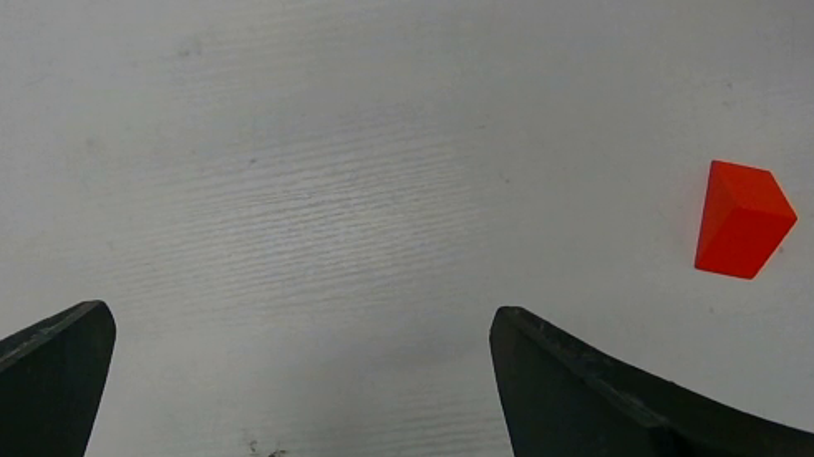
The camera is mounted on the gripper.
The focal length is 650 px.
To be in line with the red block @ column 750, row 217, the fingertips should slide 6.8 inches right.
The approach depth from the fingertips to the red block @ column 750, row 217 is about 3.5 inches.
